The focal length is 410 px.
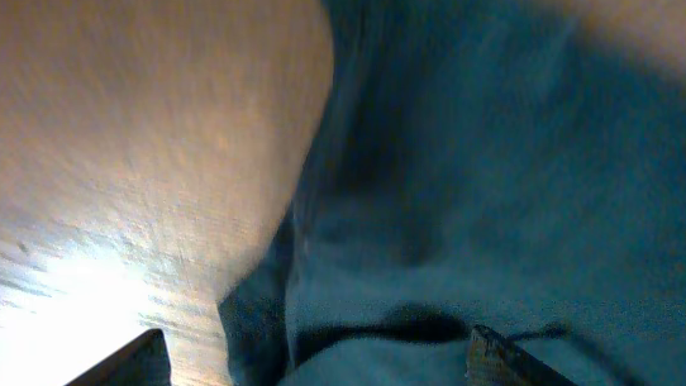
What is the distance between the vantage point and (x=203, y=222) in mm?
146

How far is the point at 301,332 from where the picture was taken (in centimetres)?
15.4

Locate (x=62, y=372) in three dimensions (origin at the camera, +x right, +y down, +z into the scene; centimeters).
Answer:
(-11.9, 7.6, 16.4)

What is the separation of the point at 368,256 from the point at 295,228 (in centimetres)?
2.7

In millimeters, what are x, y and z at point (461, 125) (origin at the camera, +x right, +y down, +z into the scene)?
(38, -21, 134)

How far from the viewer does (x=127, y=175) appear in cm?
14.4

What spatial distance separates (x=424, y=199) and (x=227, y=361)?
99 mm

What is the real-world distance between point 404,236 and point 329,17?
7.5cm

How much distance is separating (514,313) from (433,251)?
3.8 centimetres

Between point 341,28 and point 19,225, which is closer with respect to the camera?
point 341,28

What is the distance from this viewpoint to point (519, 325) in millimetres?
148

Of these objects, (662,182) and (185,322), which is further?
(185,322)

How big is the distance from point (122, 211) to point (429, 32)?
123mm

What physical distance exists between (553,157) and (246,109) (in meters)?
0.100

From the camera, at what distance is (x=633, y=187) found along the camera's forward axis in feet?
0.439

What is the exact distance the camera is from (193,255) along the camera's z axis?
14.9cm

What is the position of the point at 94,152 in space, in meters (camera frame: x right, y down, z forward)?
(-0.089, -0.015, 0.143)

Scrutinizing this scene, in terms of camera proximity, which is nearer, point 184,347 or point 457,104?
point 457,104

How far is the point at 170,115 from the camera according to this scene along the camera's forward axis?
0.138m

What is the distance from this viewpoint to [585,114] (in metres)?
0.131

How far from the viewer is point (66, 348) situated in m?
0.162
